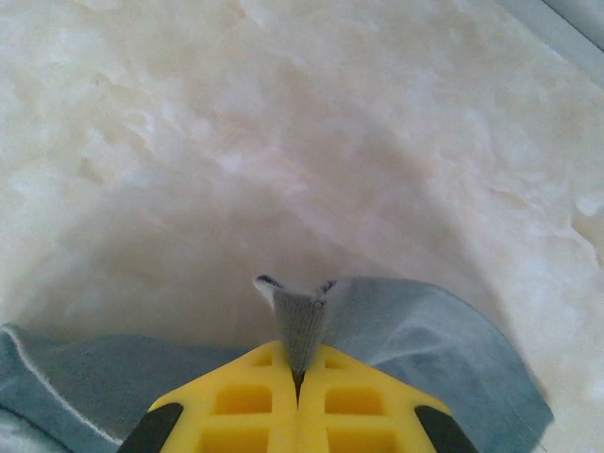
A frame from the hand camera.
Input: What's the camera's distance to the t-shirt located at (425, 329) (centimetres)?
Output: 16.9 cm.
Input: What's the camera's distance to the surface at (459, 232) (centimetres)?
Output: 17.4 cm.
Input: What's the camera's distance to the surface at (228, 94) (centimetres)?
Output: 15.9 cm.
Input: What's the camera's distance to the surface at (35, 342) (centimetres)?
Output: 15.2 cm.
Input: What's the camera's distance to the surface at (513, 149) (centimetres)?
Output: 17.5 cm.
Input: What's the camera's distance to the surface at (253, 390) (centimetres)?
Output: 7.2 cm.
